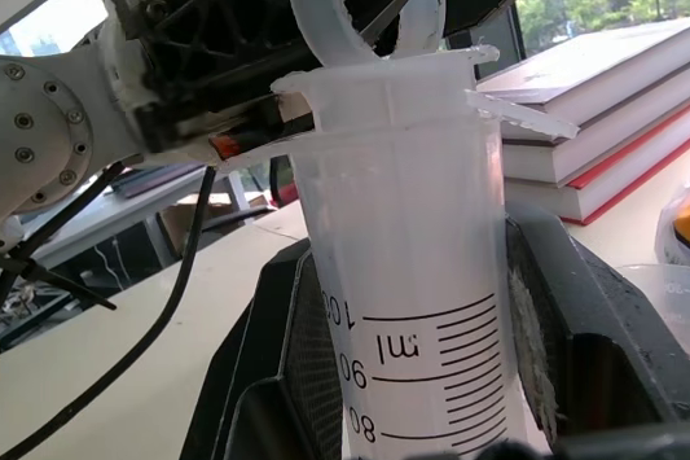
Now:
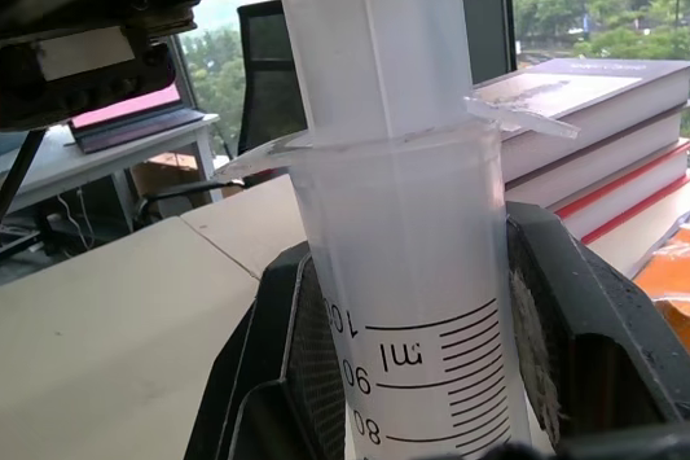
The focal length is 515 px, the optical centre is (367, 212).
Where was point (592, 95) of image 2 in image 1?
[625, 54]
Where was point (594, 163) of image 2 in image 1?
[635, 114]
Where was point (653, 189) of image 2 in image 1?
[686, 135]
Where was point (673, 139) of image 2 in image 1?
out of view
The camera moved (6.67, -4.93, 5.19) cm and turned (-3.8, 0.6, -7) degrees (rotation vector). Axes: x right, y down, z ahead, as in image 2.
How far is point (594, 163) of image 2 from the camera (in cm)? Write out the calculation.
Match in image 1: (635, 114)
Lens distortion: small
Corrected for the turn = (635, 114) rotated by (3.8, -0.6, 7) degrees = (644, 112)
Parallax in y = 112 − 163 = -51 px
Pixels from centre = 112 − 212 = -100 px
Depth = (focal length × move down − pixels from centre × move ahead) / parallax = (515 × (-4.93) − (-100) × 5.19) / (-51) = (-2538.95 − (-519)) / (-51) = -2019.95 / (-51) = 39.6 cm
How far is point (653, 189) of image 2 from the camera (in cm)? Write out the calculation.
Match in image 1: (686, 135)
Lens distortion: small
Corrected for the turn = (686, 135) rotated by (3.8, -0.6, 7) degrees = (691, 140)
Parallax in y = 140 − 189 = -49 px
Pixels from centre = 140 − 212 = -72 px
Depth = (focal length × move down − pixels from centre × move ahead) / parallax = (515 × (-4.93) − (-72) × 5.19) / (-49) = (-2538.95 − (-373.68)) / (-49) = -2165.27 / (-49) = 44.2 cm
